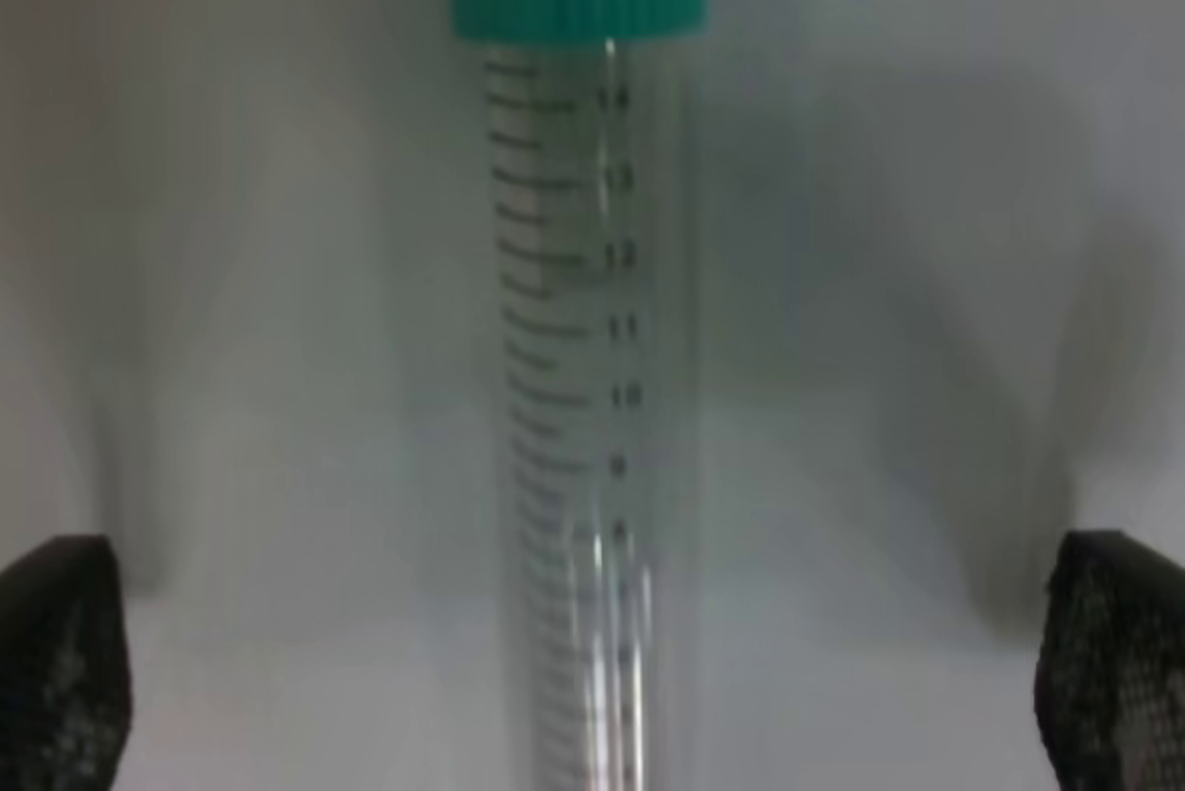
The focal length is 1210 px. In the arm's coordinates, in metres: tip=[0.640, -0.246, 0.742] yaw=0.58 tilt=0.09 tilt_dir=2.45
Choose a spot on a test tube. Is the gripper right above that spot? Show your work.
Test tube: at (582, 391)
Where the gripper would land: (582, 551)
Gap right in the image ≈ 0.000 m
Gap up in the image ≈ 0.019 m
Image right, in the arm's axes = (cos(yaw), sin(yaw)) = (cos(0.58), sin(0.58)) = (0.836, 0.548)
Image up, in the arm's axes = (-sin(yaw), cos(yaw)) = (-0.548, 0.836)
Move = gap right × image right + gap up × image up = 0.000 × (0.836, 0.548) + 0.019 × (-0.548, 0.836) = (-0.010, 0.016) m
Target = tip + move = (0.640, -0.246) + (-0.010, 0.016) = (0.630, -0.230) m
Length of the move = √((-0.010)² + 0.016²) = 0.019 m
Lined up (within 0.02 m)? 0.019 < 0.02, so yes
